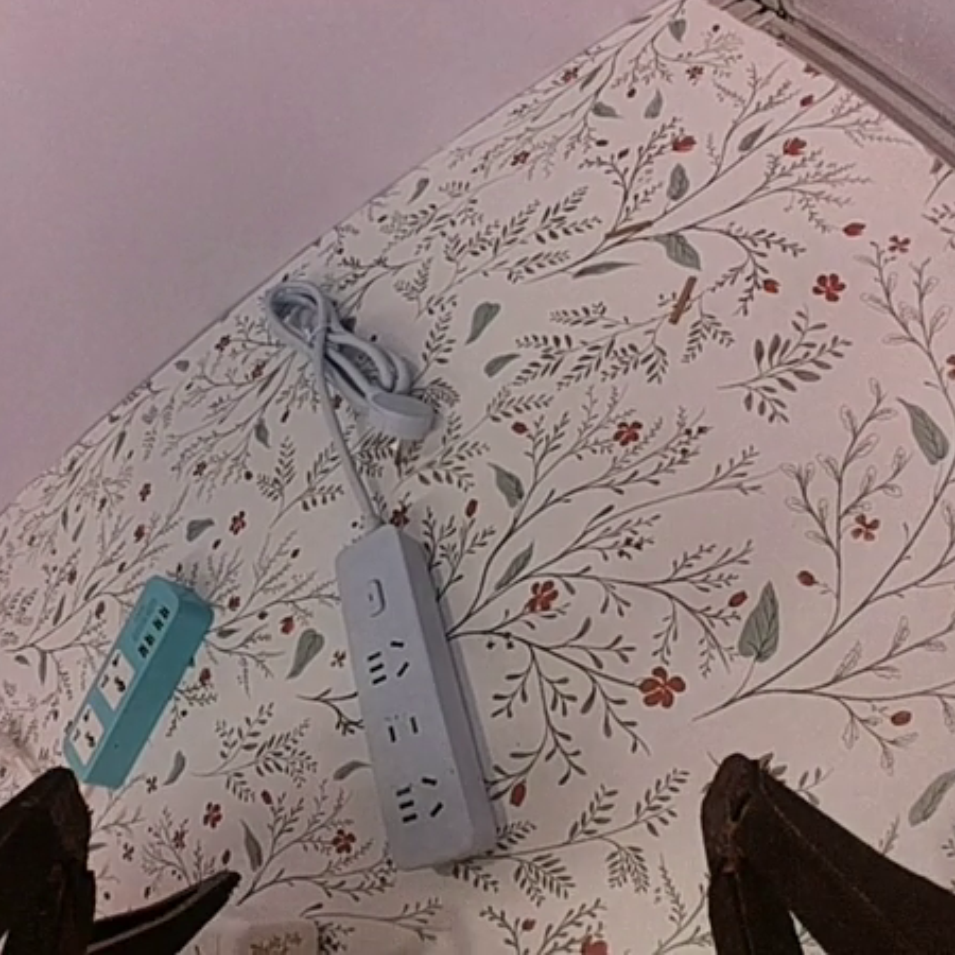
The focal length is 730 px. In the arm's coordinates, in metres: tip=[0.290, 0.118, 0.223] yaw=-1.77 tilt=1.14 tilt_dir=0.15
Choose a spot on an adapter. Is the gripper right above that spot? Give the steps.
Adapter: at (419, 733)
Spot straight below the gripper: (724, 815)
Error right in the image ≈ -0.124 m
Error up in the image ≈ 0.054 m
Image right, in the arm's axes = (cos(yaw), sin(yaw)) = (cos(-1.77), sin(-1.77)) = (-0.198, -0.980)
Image up, in the arm's axes = (-sin(yaw), cos(yaw)) = (0.980, -0.198)
Move = error right · image right + error up · image up = -0.124 · (-0.198, -0.980) + 0.054 · (0.980, -0.198) = (0.077, 0.111) m
Target = tip + move = (0.290, 0.118) + (0.077, 0.111) = (0.367, 0.229) m
Distance to move = √(0.077² + 0.111²) = 0.135 m
Lined up (within 0.02 m)? 0.135 ≥ 0.02, so no
